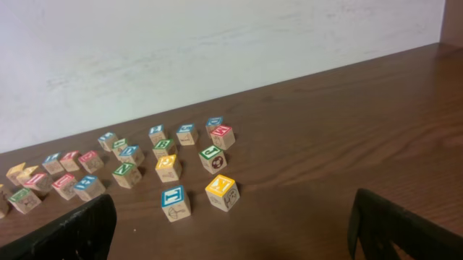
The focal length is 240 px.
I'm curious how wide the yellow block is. 42 millimetres
